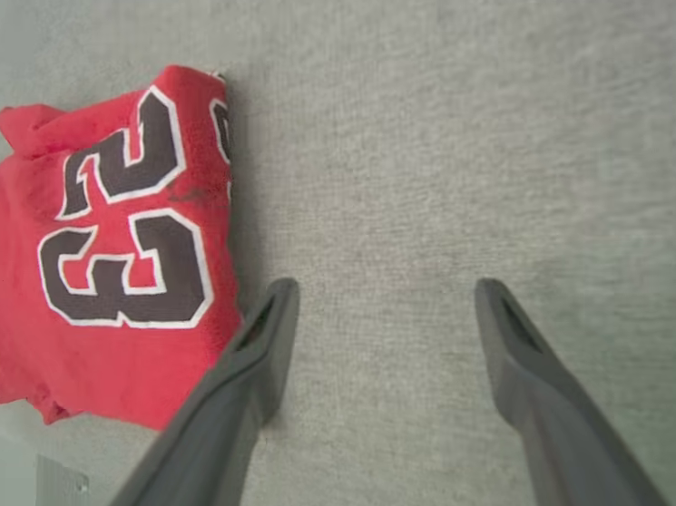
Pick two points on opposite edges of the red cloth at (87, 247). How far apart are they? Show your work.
Real size ≈ 14.4 cm
Edges: (78, 109), (98, 413)
Size in pixels = √((98 − 78)² + (413 − 109)²) = 305 px
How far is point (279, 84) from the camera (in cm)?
17.1
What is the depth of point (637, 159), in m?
0.11
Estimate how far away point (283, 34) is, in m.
0.17
